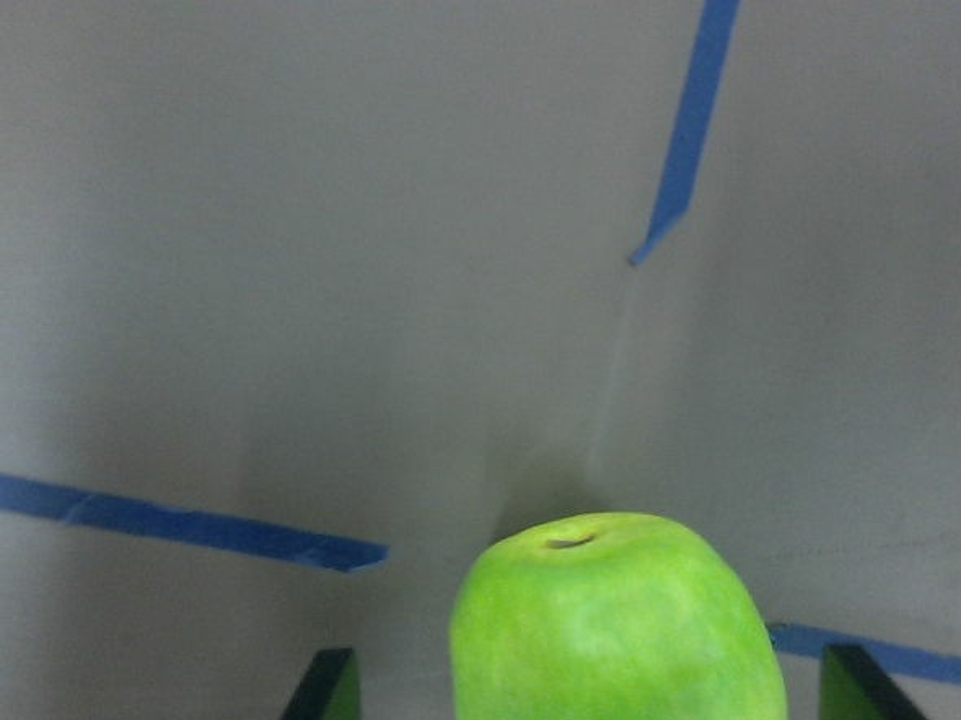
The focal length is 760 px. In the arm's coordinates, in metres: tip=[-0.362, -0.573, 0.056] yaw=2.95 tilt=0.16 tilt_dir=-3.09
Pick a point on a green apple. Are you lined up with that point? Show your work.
Green apple: at (619, 652)
Going straight down, the gripper lands at: (584, 664)
Offset right in the picture ≈ 0.007 m
Offset up in the picture ≈ 0.003 m
Picture right, in the arm's axes = (cos(yaw), sin(yaw)) = (cos(2.95), sin(2.95)) = (-0.982, 0.190)
Picture up, in the arm's axes = (-sin(yaw), cos(yaw)) = (-0.190, -0.982)
Move = offset right × picture right + offset up × picture up = 0.007 × (-0.982, 0.190) + 0.003 × (-0.190, -0.982) = (-0.007, -0.002) m
Goal = tip + move = (-0.362, -0.573) + (-0.007, -0.002) = (-0.369, -0.575) m
Length of the move = √((-0.007)² + (-0.002)²) = 0.007 m
Lined up (within 0.02 m)? 0.007 < 0.02, so yes
